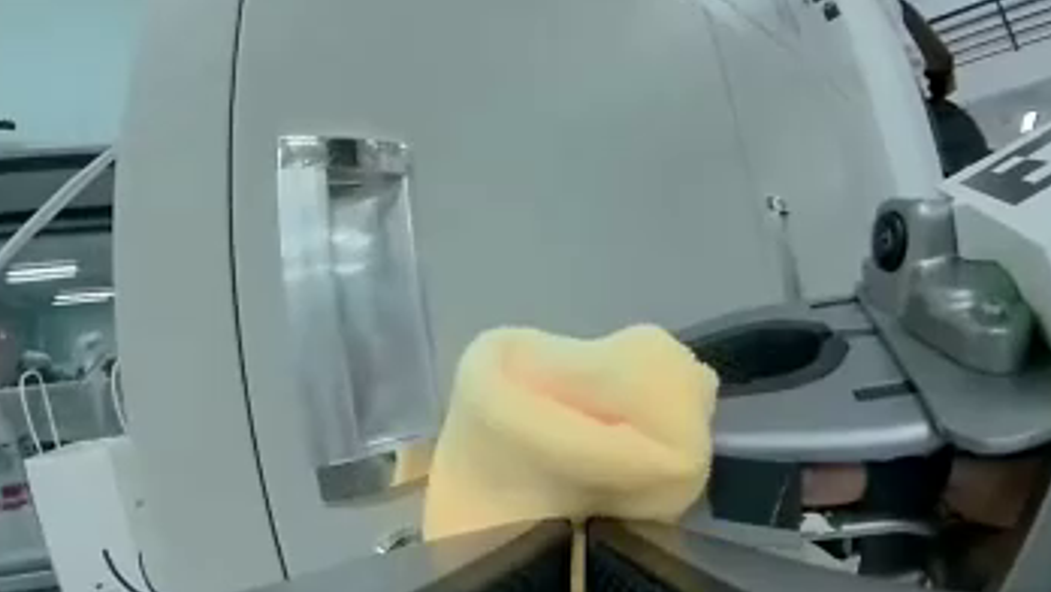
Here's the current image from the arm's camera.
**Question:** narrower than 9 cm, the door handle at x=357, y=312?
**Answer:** yes

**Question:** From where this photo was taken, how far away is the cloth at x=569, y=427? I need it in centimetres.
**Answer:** 8.0 cm

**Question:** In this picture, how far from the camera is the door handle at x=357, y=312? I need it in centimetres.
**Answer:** 12.9 cm

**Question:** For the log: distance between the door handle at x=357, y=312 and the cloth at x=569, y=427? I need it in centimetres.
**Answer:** 8.4 cm

